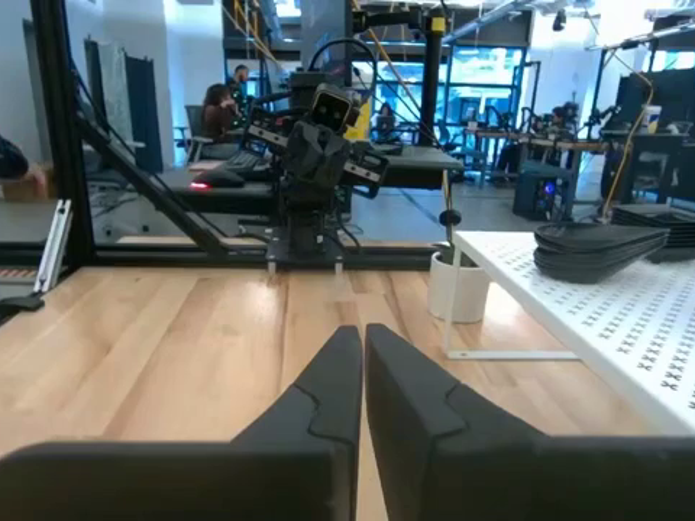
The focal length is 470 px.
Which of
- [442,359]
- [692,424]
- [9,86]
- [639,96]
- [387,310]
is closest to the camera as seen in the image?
[692,424]

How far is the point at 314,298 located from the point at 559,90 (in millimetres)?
4814

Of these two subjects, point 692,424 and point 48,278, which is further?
point 48,278

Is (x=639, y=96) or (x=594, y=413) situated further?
(x=639, y=96)

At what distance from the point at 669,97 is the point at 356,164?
189.21 inches

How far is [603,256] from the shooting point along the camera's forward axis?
1.094ft

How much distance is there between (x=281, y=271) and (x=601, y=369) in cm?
55.7

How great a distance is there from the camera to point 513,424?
0.211 ft

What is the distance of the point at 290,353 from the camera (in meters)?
0.503

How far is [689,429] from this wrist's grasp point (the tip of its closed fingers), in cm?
16.2

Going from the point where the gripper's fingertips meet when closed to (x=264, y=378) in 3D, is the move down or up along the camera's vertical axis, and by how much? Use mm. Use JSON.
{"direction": "down", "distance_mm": 95}

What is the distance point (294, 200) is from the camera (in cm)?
71.8

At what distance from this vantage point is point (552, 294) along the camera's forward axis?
32.3 centimetres

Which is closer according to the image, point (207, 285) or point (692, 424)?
point (692, 424)

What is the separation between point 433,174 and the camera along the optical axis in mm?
1067

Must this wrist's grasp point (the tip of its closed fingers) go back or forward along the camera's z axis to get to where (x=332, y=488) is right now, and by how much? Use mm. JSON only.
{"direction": "back", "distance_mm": 74}

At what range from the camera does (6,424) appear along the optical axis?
36.3 centimetres

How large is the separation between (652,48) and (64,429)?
532.1 centimetres

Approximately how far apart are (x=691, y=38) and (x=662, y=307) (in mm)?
5263

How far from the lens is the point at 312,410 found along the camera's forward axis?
0.213 ft

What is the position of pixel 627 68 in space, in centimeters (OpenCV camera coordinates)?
(246.5, -169.2, 428.7)

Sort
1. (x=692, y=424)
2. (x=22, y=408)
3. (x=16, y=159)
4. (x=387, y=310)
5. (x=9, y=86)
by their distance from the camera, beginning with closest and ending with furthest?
(x=692, y=424) → (x=22, y=408) → (x=387, y=310) → (x=16, y=159) → (x=9, y=86)

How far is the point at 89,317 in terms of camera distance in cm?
55.7

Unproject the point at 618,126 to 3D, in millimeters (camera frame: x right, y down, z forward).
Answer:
(2363, -1168, 4236)

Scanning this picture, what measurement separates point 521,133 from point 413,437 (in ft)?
16.363

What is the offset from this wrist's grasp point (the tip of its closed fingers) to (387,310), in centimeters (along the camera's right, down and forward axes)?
(4.7, 4.6, 51.6)

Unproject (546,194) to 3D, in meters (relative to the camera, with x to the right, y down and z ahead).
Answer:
(1.874, -0.621, 4.560)
